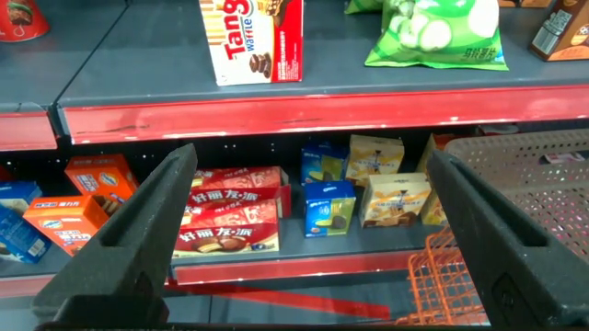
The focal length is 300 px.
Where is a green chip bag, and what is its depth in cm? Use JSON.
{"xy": [433, 31], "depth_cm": 31.5}
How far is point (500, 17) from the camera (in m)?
0.451
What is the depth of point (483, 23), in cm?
31.8
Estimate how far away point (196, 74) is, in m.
0.332
